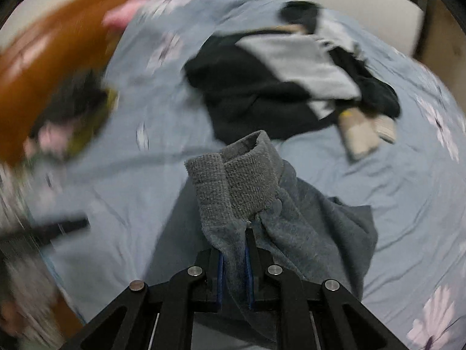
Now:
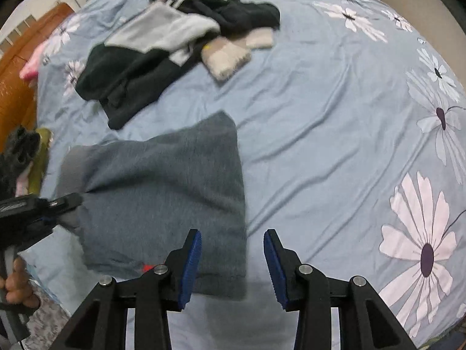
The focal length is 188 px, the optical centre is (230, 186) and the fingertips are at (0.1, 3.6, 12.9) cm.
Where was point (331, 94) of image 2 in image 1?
[420, 208]
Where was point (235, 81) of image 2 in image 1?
[364, 164]
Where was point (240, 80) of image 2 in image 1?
[367, 166]
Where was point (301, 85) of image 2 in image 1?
[405, 191]
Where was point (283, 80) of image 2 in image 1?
[396, 183]
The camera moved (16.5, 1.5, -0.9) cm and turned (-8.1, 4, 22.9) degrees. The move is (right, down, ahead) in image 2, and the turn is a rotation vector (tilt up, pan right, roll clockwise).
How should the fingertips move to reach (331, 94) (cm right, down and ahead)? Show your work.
Match in image 1: (420, 208)
Lens distortion: too large to triangulate
Estimated depth ≈ 23.1 cm
Right of the camera ≈ 15.4 cm
Down from the camera ≈ -14.0 cm
Offset = (right, down, depth) − fingertips = (15.4, -14.0, 23.1) − (0.1, 3.6, 12.9) = (15.3, -17.6, 10.2) cm
Is that point where the fingertips would close? no
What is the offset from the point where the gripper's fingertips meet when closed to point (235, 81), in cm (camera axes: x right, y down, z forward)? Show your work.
Match in image 1: (364, 164)
Lens distortion: too large to triangulate
Estimated depth ≈ 27.2 cm
Right of the camera ≈ 0.8 cm
Down from the camera ≈ -17.2 cm
Offset = (right, down, depth) − fingertips = (0.8, -17.2, 27.2) − (0.1, 3.6, 12.9) = (0.7, -20.8, 14.3) cm
Is that point where the fingertips would close? no
